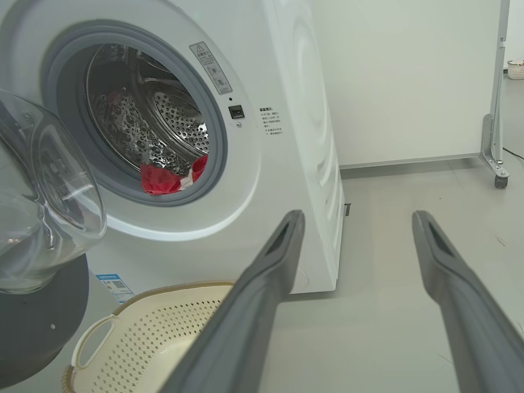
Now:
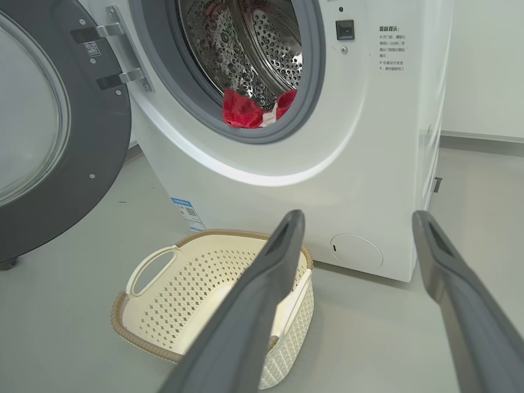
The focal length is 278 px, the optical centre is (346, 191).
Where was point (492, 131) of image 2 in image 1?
[381, 157]
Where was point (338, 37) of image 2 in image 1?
[233, 117]
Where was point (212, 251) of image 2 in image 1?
[150, 313]
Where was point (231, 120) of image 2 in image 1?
[152, 190]
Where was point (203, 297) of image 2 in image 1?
[147, 360]
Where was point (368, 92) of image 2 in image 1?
[262, 151]
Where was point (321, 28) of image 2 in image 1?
[218, 112]
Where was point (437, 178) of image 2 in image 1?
[347, 204]
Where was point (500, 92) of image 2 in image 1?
[378, 128]
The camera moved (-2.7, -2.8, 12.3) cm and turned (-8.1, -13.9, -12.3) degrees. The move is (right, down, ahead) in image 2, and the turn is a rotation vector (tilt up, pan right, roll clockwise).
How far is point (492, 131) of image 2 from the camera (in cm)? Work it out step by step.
Match in image 1: (381, 157)
Lens distortion: small
Without the rotation = (381, 157) rotated by (8.1, 13.9, 12.3) degrees = (466, 129)
Parallax in x = 466 - 492 = -26 px
Pixels from centre = 466 - 346 = 120 px
Depth = (focal length * move right - pixels from centre * move ahead) / parallax = (278 * (-2.7) - 120 * 12.3) / (-26) = (-750.6 - 1476) / (-26) = -2226.6 / (-26) = 85.6 cm
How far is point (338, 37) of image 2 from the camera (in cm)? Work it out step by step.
Match in image 1: (233, 117)
Lens distortion: small
Without the rotation = (233, 117) rotated by (8.1, 13.9, 12.3) degrees = (324, 63)
Parallax in y = 63 - 37 = 26 px
Pixels from centre = 63 - 191 = -128 px
Depth = (focal length * move down - pixels from centre * move ahead) / parallax = (278 * (-2.8) - (-128) * 12.3) / 26 = (-778.4 - (-1574.4)) / 26 = 796 / 26 = 30.6 cm
